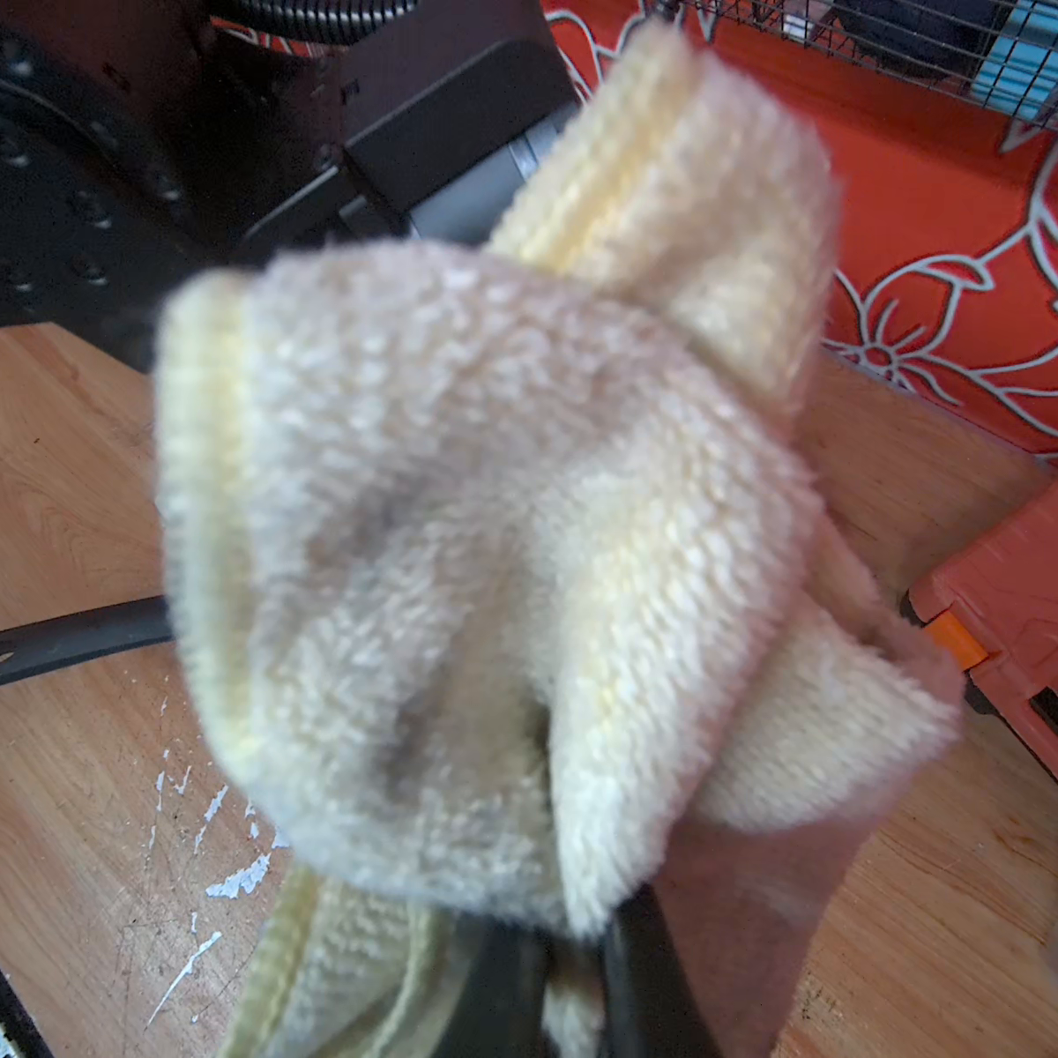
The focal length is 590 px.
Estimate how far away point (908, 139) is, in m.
0.435
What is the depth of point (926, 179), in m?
0.444
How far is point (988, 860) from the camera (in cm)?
37.0
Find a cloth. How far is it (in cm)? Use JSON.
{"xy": [472, 428], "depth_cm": 5.4}
